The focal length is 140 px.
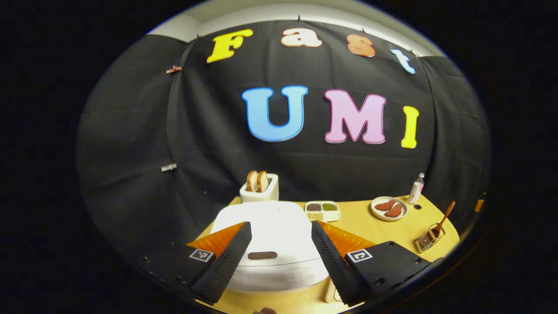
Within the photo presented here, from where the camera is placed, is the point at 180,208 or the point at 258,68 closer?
the point at 258,68

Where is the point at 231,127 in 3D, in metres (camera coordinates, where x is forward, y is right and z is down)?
(0.709, -0.261, -0.195)

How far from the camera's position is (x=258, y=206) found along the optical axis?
1.233 feet

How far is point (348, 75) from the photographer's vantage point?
53.1cm

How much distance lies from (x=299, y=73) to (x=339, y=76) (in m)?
0.21

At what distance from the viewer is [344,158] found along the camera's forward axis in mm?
660

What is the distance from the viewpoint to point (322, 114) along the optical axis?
625mm

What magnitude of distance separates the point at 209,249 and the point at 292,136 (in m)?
0.64

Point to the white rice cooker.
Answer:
(270,235)

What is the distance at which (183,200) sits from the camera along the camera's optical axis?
0.73 meters

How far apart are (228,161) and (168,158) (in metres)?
0.40

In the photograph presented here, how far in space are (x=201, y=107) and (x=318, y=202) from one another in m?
0.86

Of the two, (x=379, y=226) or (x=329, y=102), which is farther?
(x=329, y=102)

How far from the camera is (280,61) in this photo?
564 mm

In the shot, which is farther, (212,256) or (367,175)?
(367,175)

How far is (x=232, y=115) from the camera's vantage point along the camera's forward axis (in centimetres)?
69.1

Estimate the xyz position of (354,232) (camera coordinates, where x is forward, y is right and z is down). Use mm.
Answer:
(413, 292, 319)

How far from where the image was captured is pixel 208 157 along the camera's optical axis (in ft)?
2.46
